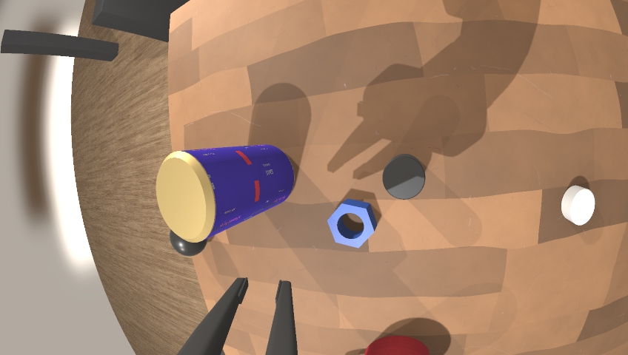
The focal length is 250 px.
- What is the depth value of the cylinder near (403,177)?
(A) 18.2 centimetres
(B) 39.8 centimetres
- (A)
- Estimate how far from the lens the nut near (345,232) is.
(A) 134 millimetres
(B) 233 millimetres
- (B)
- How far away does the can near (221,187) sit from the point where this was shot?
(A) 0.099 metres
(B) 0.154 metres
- (B)
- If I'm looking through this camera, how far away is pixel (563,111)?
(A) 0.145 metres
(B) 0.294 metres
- (A)
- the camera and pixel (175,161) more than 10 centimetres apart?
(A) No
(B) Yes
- (B)
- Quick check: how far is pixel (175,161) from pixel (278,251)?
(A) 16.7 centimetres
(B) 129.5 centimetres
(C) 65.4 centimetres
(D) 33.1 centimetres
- (A)
